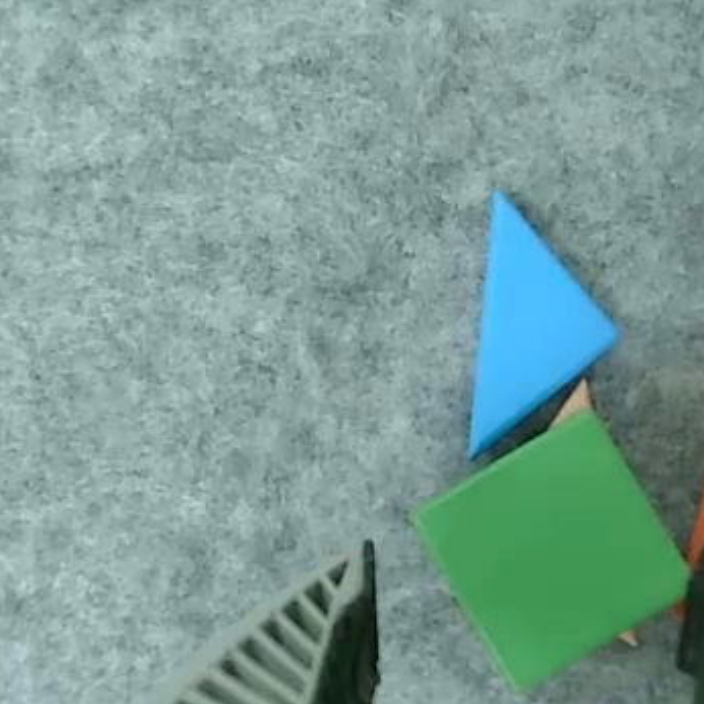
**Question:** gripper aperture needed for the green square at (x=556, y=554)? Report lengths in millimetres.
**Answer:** approximately 32 millimetres

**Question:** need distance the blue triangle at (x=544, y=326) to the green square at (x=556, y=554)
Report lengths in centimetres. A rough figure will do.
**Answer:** approximately 4 centimetres

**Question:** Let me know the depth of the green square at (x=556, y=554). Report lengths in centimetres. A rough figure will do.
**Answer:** approximately 14 centimetres

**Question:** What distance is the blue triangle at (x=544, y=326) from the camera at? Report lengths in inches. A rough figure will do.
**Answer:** approximately 6 inches

